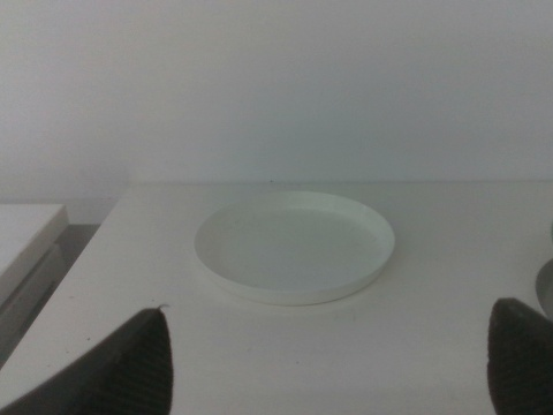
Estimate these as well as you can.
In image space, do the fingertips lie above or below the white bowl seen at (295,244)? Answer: below
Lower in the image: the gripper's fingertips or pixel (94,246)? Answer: the gripper's fingertips
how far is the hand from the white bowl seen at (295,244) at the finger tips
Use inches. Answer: 15.1 in
